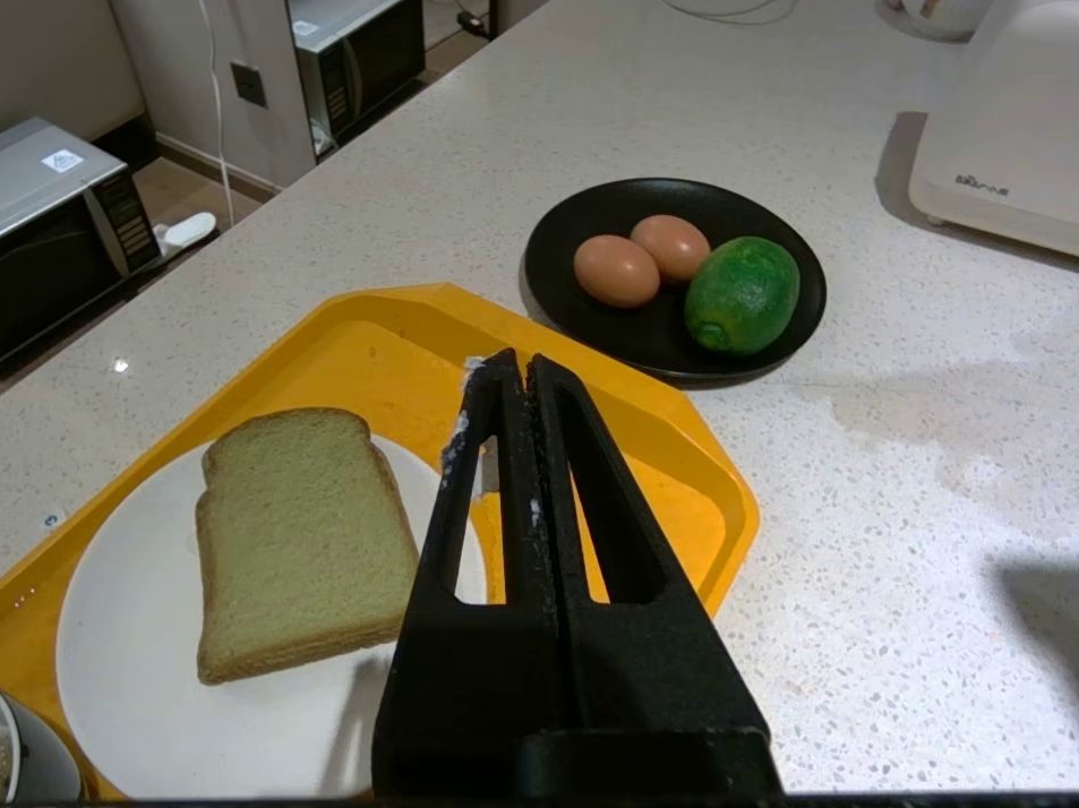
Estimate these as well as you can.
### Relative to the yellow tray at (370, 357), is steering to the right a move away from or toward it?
away from

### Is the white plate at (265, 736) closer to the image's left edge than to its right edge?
yes

